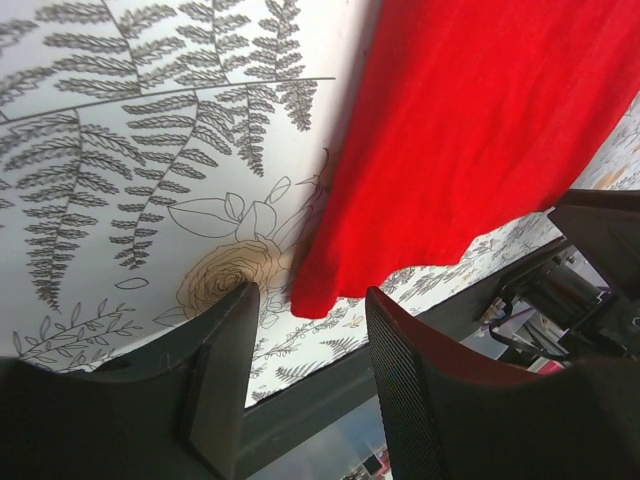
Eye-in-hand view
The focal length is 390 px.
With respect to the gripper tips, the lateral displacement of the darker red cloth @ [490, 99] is seven centimetres to the right.
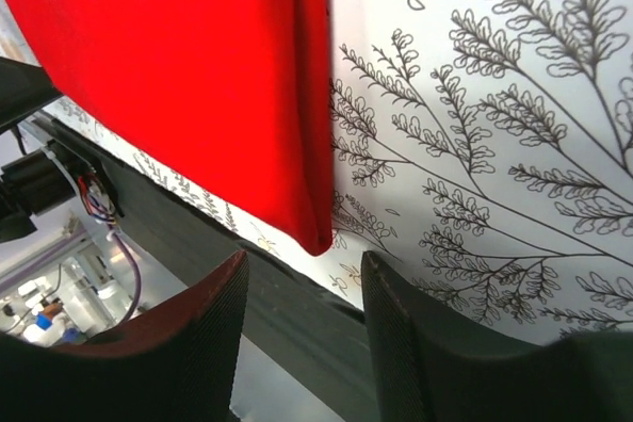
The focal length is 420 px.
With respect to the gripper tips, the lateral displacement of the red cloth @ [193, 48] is four centimetres to the left.
